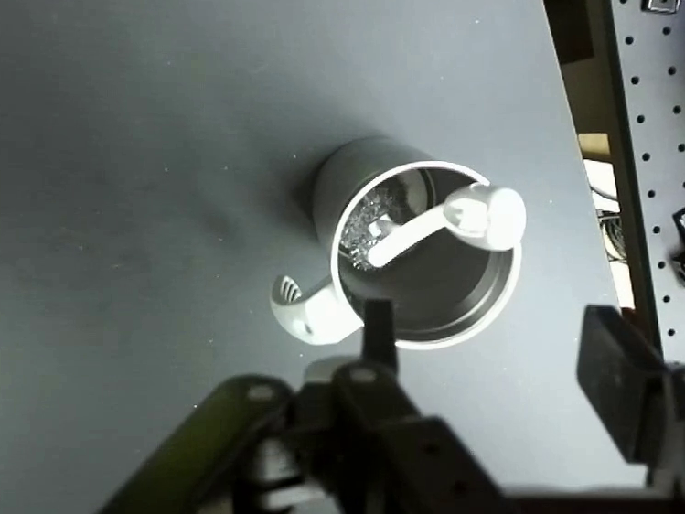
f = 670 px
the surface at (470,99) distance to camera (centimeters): 50.6
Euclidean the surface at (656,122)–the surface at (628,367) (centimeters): 44.0
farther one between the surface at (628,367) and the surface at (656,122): surface at (656,122)
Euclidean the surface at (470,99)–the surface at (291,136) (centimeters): 13.8
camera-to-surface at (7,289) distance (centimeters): 51.5
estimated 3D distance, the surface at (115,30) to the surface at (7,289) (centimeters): 20.8
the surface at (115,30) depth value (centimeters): 48.3
